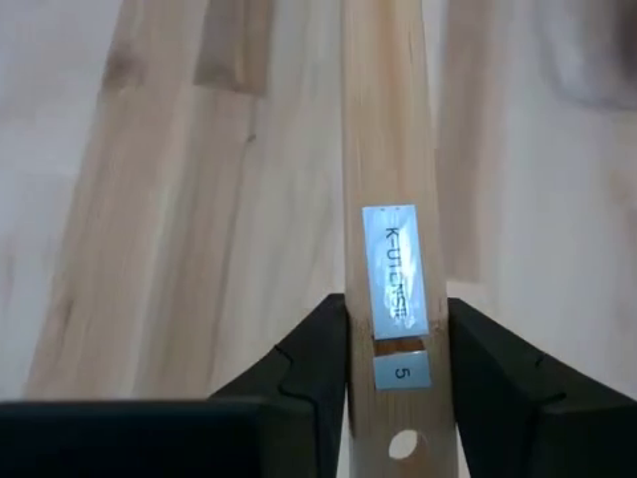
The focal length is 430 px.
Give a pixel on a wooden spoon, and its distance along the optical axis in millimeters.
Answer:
(388, 199), 97 millimeters

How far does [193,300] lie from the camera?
0.209 m

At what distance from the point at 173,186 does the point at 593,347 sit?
23.3 centimetres

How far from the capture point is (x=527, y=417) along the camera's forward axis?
2.27 inches

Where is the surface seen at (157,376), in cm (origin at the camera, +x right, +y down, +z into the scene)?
(-7.2, 6.2, 20.2)

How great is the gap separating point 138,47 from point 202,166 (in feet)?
0.238

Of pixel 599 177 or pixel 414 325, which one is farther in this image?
pixel 599 177

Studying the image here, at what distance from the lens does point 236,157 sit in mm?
224

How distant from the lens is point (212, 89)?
22.9 cm

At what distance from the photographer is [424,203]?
0.097 metres

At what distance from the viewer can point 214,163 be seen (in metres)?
0.222

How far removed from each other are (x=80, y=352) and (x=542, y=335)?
0.734ft

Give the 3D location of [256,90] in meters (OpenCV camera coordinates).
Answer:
(-0.032, -0.078, 0.231)

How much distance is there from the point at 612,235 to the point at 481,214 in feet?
0.260

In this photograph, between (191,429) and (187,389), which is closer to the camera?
(191,429)

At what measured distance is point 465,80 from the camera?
24.1 centimetres

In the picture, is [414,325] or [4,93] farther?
[4,93]

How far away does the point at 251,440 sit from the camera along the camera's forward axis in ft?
0.117
